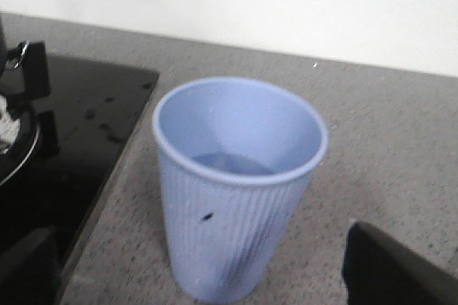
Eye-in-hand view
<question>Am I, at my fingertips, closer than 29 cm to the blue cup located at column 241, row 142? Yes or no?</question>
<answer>yes</answer>
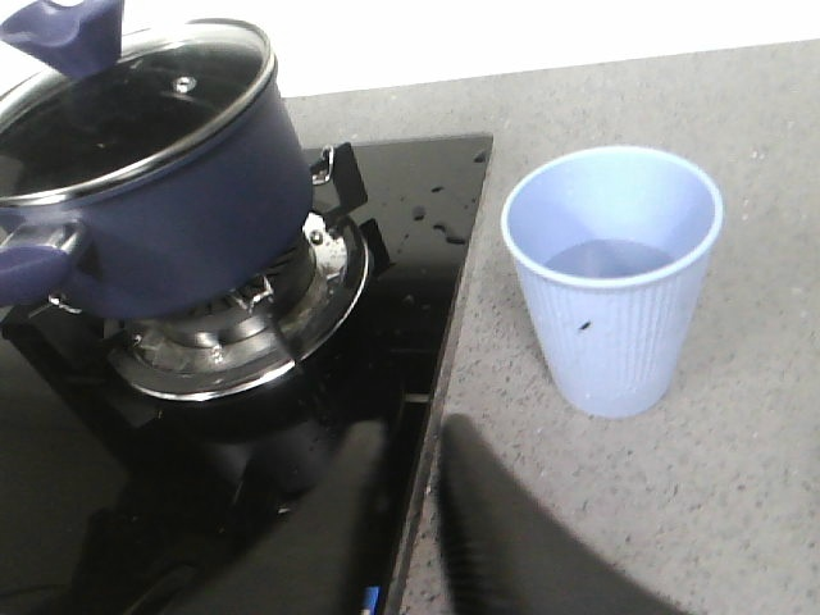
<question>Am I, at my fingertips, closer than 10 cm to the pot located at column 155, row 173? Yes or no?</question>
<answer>no</answer>
